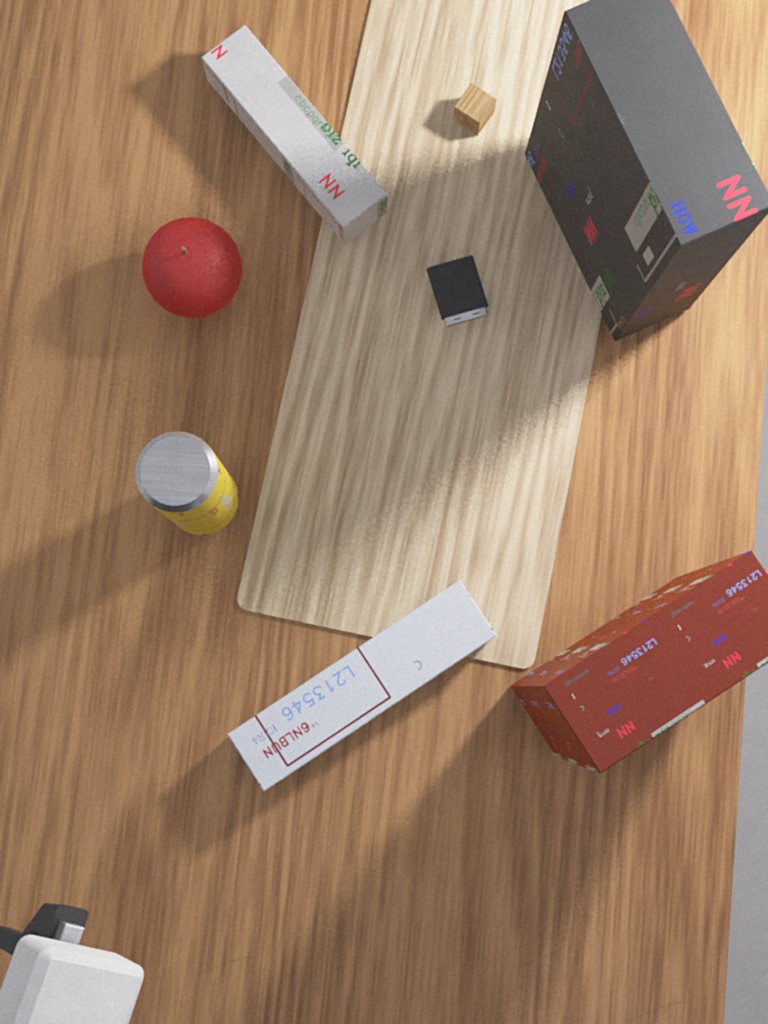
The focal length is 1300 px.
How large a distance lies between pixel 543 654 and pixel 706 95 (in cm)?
40.1

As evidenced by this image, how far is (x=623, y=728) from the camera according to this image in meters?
0.752

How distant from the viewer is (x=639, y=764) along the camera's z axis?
3.084ft

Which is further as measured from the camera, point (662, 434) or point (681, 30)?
point (662, 434)

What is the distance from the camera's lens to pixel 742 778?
68.03 inches

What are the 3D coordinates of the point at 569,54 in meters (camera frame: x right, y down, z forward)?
(0.115, -0.285, 0.808)

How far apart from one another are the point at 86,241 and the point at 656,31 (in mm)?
451

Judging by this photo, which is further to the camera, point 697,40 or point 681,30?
point 697,40

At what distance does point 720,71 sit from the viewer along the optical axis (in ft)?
3.315

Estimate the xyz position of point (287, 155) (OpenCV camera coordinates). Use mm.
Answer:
(-71, -263, 956)

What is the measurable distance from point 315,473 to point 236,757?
21.5 centimetres

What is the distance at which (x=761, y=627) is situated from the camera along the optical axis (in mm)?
760

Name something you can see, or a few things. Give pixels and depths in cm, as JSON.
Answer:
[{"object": "block", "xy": [474, 109], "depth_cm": 97.8}]

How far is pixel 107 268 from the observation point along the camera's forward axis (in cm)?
98.7

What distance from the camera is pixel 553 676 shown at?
777 millimetres

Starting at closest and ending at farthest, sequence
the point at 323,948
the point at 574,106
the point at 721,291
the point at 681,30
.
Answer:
the point at 681,30 → the point at 574,106 → the point at 323,948 → the point at 721,291

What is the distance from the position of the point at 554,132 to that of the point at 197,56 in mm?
299

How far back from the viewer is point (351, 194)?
953 millimetres
